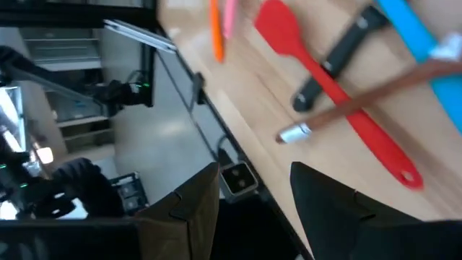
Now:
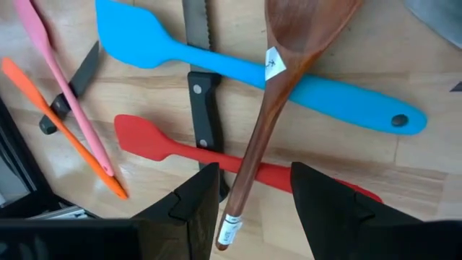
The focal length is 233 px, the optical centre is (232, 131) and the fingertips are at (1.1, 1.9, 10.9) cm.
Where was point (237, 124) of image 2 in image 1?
[363, 69]
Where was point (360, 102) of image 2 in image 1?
out of view
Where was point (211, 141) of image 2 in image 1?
[334, 68]
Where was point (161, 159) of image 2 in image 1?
[281, 55]
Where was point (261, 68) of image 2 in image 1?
[430, 40]
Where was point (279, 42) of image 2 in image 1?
out of view
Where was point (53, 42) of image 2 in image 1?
out of view
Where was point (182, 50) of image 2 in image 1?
out of view
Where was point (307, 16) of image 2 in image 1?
out of view
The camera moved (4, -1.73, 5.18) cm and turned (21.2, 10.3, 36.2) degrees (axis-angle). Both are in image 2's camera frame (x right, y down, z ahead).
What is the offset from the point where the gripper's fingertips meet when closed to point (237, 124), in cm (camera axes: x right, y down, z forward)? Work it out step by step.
Same point in image 1: (363, 69)
Lens distortion: small
Without the rotation = (363, 69) rotated by (-21.2, -10.3, -36.2) degrees = (279, 108)
Disparity in x = 279 - 237 = 42 px
Pixels from centre = 279 - 232 = 47 px
Depth = (focal length * move right - pixels from centre * move ahead) / disparity = (233 * 4 - 47 * 5.18) / 42 = (932 - 243.46) / 42 = 688.54 / 42 = 16.4 cm
Right of the camera = (x - centre x) * depth / focal length = (237 - 232) * 16.4 / 233 = 0.4 cm
Down from the camera = (y - centre y) * depth / focal length = (124 - 131) * 16.4 / 233 = -0.5 cm
From the fingertips = (right, down, depth) - fingertips = (0.4, -0.5, 16.4) - (1.1, 1.9, 10.9) = (-0.7, -2.4, 5.5) cm
Would closing now pinch that exact spot? no
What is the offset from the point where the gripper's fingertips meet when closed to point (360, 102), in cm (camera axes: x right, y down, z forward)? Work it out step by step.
Same point in image 1: out of view, so can't triangulate
Depth by eye ~ 10.7 cm
Right of the camera = (x - centre x) * depth / focal length = (360 - 232) * 10.7 / 233 = 5.9 cm
Down from the camera = (y - centre y) * depth / focal length = (102 - 131) * 10.7 / 233 = -1.3 cm
From the fingertips = (right, down, depth) - fingertips = (5.9, -1.3, 10.7) - (1.1, 1.9, 10.9) = (4.8, -3.2, -0.2) cm
Would closing now pinch that exact spot? no
